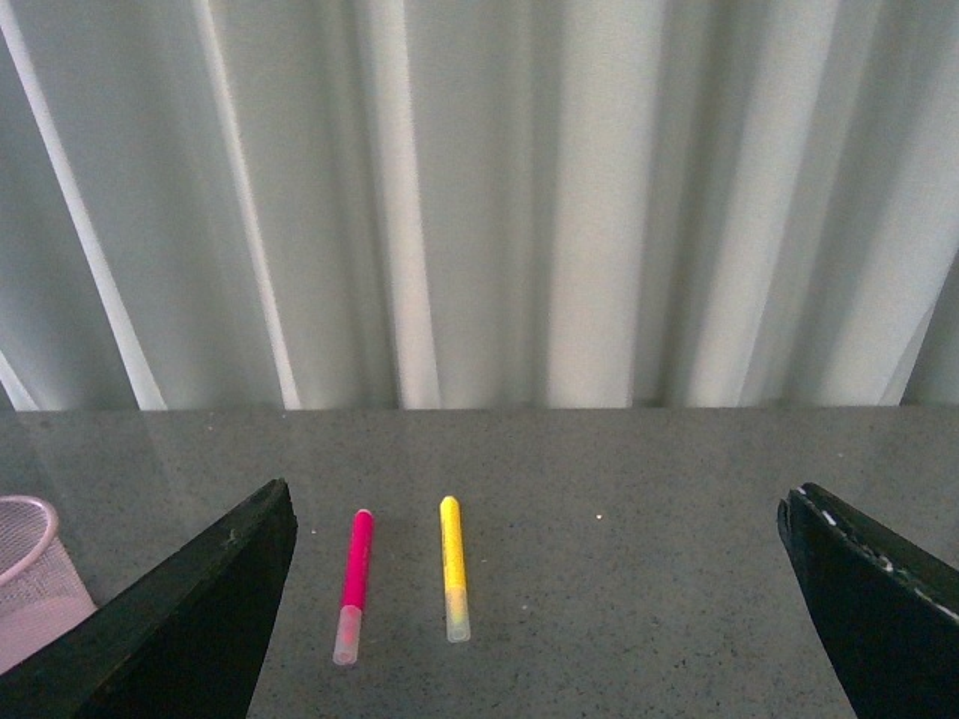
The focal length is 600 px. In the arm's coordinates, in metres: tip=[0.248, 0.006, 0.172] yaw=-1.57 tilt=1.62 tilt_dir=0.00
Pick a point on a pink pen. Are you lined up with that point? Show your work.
Pink pen: pixel (357, 562)
Where the gripper would land if it went straight down: below the image
Gap right in the image ≈ -0.109 m
Gap up in the image ≈ 0.253 m
Image right, in the arm's axes = (cos(yaw), sin(yaw)) = (cos(-1.57), sin(-1.57)) = (0.001, -1.000)
Image up, in the arm's axes = (-sin(yaw), cos(yaw)) = (1.000, 0.001)
Move = gap right · image right + gap up · image up = -0.109 · (0.001, -1.000) + 0.253 · (1.000, 0.001) = (0.253, 0.109) m
Target = tip + move = (0.248, 0.006) + (0.253, 0.109) = (0.501, 0.115) m
Distance to move = √(0.253² + 0.109²) = 0.275 m
Lined up (within 0.02 m)? 0.275 ≥ 0.02, so no
